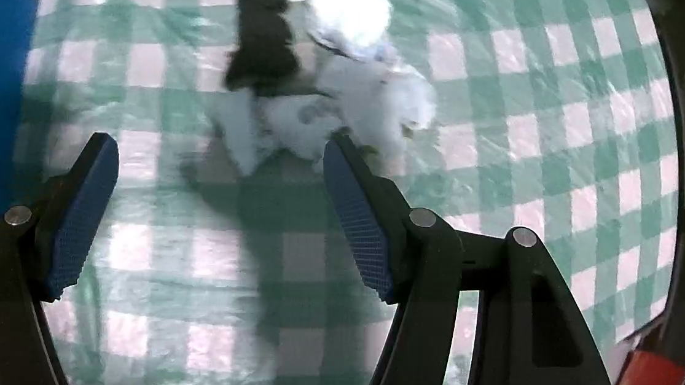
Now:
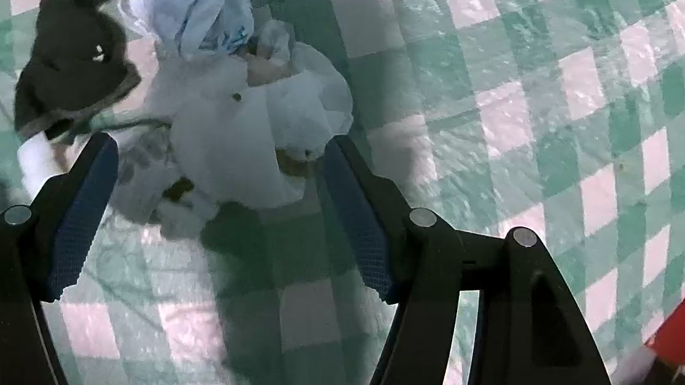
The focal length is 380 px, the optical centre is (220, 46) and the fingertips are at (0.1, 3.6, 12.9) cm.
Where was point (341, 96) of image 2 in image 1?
[433, 99]
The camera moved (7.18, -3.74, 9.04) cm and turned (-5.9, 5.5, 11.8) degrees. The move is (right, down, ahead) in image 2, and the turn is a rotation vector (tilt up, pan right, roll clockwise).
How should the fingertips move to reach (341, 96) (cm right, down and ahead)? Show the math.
In image 1: (433, 99)
Lens distortion: significant, but it mostly cancels in the depth
Without the rotation = (433, 99) rotated by (5.9, -5.5, -11.8) degrees = (389, 20)
Shift in y = 20 − 96 = -76 px
Pixels from centre = 20 − 46 = -26 px
Depth = (focal length × move down − pixels from centre × move ahead) ÷ shift = (380 × (-3.74) − (-26) × 9.04) ÷ (-76) = (-1421.2 − (-235.04)) ÷ (-76) = -1186.16 ÷ (-76) = 15.6 cm
Right of the camera ≈ 5.1 cm
Down from the camera ≈ 2.1 cm
Offset = (right, down, depth) − fingertips = (5.1, 2.1, 15.6) − (0.1, 3.6, 12.9) = (5.0, -1.5, 2.7) cm
Between the fingers? no
